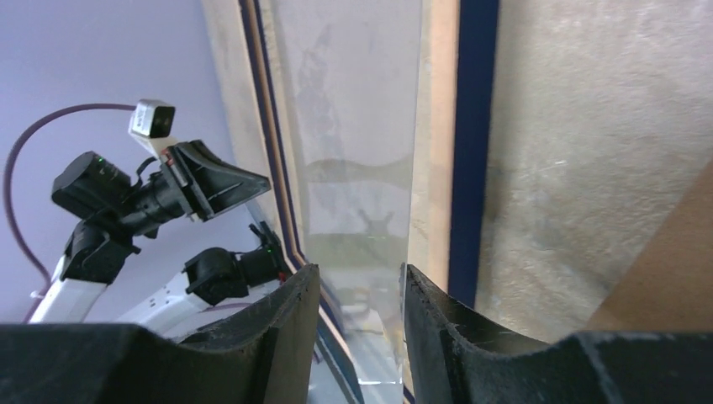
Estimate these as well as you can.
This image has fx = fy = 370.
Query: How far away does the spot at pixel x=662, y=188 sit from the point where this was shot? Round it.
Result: Its depth is about 10cm.
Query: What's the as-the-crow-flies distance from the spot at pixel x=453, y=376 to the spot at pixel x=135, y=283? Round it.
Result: ~98cm
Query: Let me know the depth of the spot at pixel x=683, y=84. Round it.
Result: Roughly 9cm from the viewpoint.
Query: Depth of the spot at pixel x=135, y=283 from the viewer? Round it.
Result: I'd estimate 85cm.
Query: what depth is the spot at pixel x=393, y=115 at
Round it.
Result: Estimated at 21cm.
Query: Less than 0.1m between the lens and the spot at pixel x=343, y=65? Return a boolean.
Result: False
